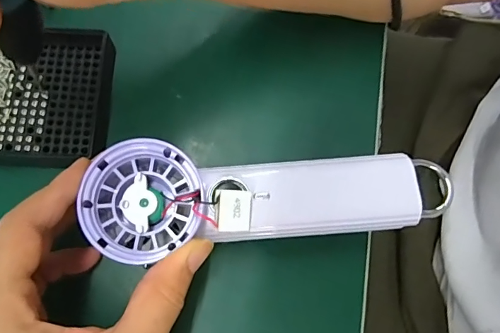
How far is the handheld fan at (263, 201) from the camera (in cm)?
21.9
